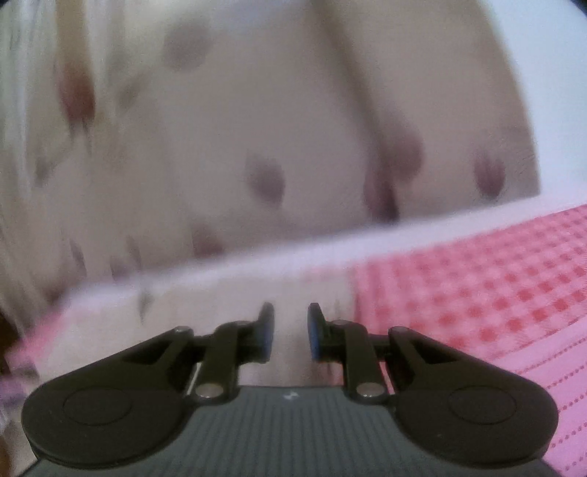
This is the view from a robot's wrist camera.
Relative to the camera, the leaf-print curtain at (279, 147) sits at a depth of 32 centimeters.
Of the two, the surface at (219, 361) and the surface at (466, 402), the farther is the surface at (219, 361).
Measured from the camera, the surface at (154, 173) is 36 centimeters away.
